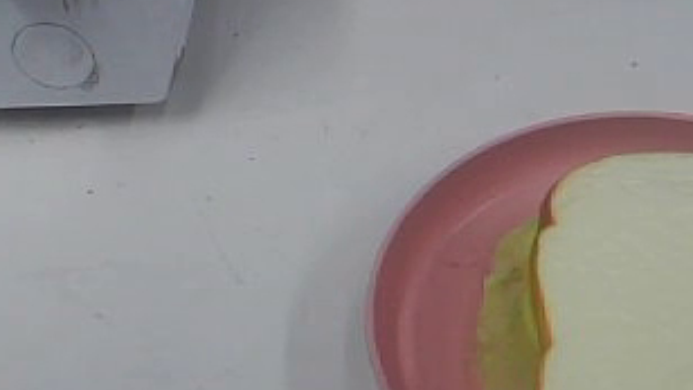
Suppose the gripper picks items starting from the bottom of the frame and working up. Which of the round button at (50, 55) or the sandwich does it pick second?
The round button
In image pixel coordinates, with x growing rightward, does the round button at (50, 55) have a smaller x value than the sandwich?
Yes
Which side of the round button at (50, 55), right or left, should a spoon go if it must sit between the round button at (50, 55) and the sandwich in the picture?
Right
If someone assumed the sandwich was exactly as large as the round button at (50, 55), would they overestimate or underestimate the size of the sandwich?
Underestimate
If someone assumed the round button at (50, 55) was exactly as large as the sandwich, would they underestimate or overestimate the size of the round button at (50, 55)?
Overestimate
